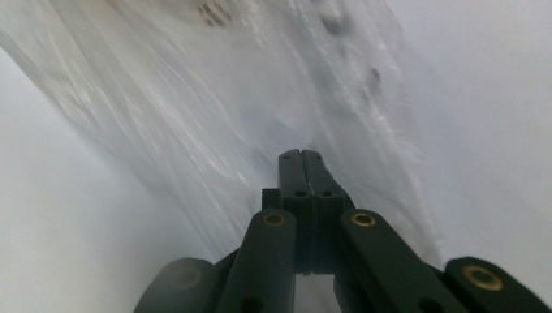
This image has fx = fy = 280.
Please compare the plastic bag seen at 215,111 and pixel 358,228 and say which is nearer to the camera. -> pixel 358,228
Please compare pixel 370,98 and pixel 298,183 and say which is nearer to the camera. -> pixel 298,183
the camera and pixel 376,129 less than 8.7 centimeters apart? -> No.
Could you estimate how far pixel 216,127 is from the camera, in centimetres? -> 14.5
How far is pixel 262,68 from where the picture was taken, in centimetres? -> 14.7
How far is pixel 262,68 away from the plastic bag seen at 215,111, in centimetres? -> 3.3
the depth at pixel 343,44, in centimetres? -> 14.2
